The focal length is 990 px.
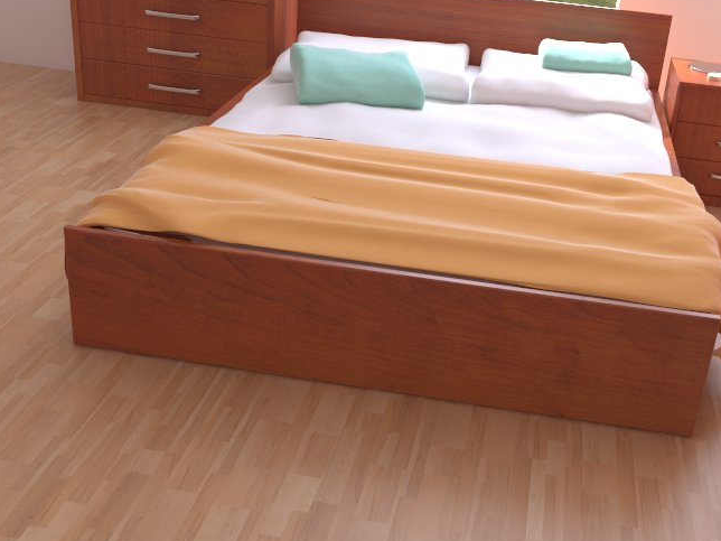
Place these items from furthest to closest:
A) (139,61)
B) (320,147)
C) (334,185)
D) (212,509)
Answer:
(139,61), (320,147), (334,185), (212,509)

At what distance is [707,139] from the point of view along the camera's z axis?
336 centimetres

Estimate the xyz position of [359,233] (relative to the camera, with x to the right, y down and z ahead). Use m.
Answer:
(0.00, -0.08, 2.23)

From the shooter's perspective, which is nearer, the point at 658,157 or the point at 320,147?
the point at 320,147

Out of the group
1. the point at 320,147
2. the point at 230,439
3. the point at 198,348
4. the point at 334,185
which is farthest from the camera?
the point at 320,147

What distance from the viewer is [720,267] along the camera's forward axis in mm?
2179

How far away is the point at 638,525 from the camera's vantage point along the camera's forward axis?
1.85m

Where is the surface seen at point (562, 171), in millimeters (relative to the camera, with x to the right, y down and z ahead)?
(536, -261, 2609)

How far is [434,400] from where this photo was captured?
7.28 ft

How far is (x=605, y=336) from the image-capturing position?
2071mm

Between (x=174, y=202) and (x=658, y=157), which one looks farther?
(x=658, y=157)

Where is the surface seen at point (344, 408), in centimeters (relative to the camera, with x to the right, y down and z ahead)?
(-3, 30, 217)

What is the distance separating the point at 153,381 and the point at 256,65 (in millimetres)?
1958

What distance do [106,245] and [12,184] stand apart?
3.86ft

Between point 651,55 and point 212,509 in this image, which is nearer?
point 212,509

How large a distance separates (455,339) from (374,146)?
2.57ft

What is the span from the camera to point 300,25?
13.0ft

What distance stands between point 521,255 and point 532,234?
0.13 meters

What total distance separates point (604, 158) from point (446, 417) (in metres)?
1.11

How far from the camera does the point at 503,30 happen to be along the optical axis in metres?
3.79

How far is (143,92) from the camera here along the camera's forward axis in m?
4.04

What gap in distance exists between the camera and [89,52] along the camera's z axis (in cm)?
402

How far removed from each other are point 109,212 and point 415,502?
3.20 feet
